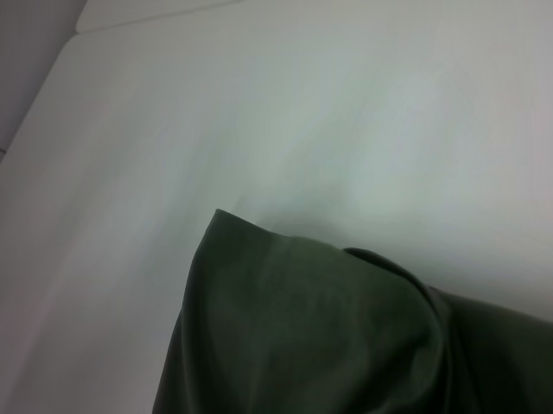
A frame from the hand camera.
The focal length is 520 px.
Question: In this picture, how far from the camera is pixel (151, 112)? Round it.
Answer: Close to 57cm.

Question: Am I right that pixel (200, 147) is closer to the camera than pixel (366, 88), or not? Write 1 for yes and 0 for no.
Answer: 0

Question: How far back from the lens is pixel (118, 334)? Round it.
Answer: Roughly 44cm.

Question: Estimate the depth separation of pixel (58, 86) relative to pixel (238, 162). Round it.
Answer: Roughly 29cm farther from the camera.

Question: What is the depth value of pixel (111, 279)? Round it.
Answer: About 48cm from the camera.

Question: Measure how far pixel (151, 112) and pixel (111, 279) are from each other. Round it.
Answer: Somewhere around 19cm.

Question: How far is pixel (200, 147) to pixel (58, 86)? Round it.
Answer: Roughly 36cm.

